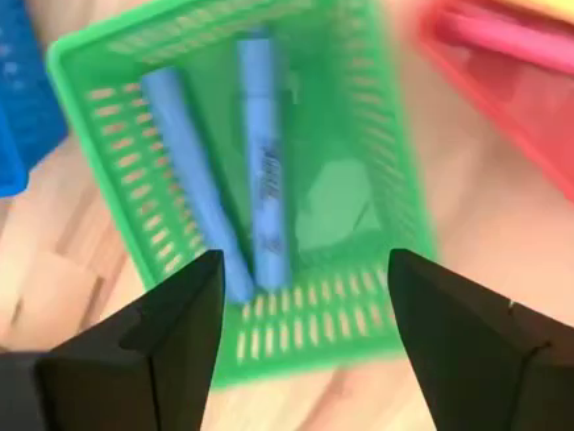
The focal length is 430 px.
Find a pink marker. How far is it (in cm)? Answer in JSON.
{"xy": [477, 28], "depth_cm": 16.6}
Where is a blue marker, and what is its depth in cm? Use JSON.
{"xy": [161, 83], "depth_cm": 18.7}
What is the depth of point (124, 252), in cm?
23.5
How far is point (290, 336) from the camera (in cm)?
19.0
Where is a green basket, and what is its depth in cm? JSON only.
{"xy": [319, 324], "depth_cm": 19.0}
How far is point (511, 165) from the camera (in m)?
0.20
